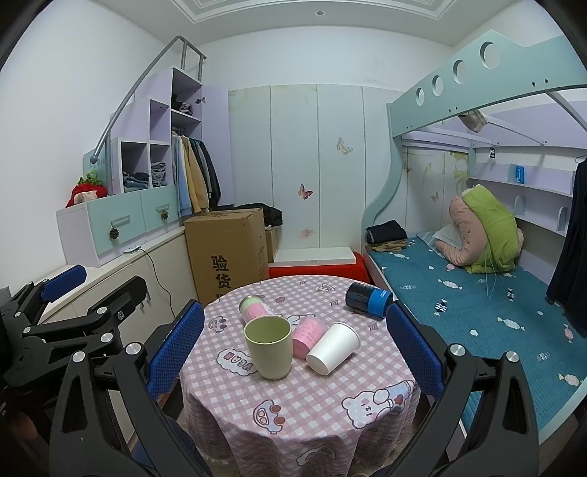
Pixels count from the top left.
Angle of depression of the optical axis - 17°
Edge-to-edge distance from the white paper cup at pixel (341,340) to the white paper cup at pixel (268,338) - 1.0 in
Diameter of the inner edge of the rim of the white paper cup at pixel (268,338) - 2.8 in
